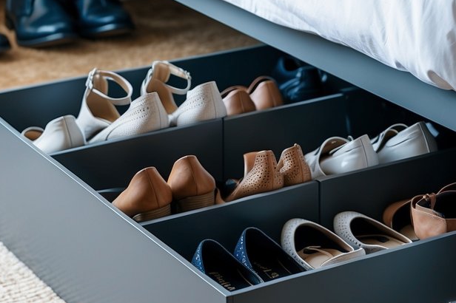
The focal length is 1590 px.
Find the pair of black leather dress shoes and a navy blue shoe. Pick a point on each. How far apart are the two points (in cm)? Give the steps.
Pair of black leather dress shoes: at (64, 8), depth ~ 360.4 cm
Navy blue shoe: at (93, 4), depth ~ 360.0 cm
Difference in the image plane ~ 6.8 cm
Depth difference = 360.4 - 360.0 = 0.4 cm
Total distance = sqrt(difference in the image plane**2 + depth difference**2) = sqrt(6.8**2 + 0.4**2) = 6.8 cm
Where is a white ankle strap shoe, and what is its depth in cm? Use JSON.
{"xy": [194, 98], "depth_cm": 271.8}
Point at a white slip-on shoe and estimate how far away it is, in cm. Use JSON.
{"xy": [315, 244], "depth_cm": 252.4}
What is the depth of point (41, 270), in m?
2.658
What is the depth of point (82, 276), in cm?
255.1
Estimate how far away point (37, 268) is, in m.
2.670
